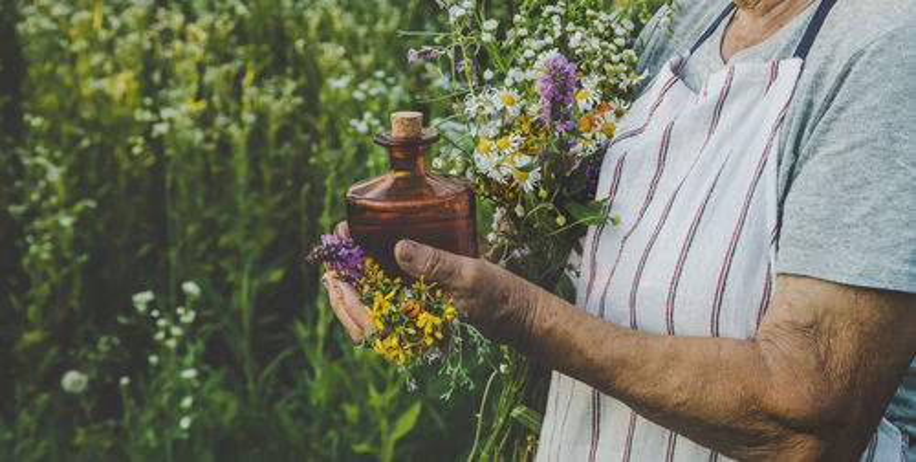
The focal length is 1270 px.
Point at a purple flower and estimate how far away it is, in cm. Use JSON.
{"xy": [559, 92], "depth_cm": 106.1}
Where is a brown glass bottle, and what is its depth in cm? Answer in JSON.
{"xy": [411, 200], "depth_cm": 107.3}
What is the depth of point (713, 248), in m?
0.996
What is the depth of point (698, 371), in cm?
98.8
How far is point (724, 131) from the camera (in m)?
1.031
